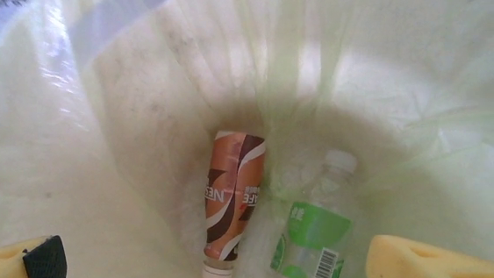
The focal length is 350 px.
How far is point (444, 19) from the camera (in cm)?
18.5
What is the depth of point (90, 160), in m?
0.235
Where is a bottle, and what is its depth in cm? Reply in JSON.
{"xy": [311, 228], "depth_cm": 34.9}
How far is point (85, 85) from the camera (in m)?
0.225
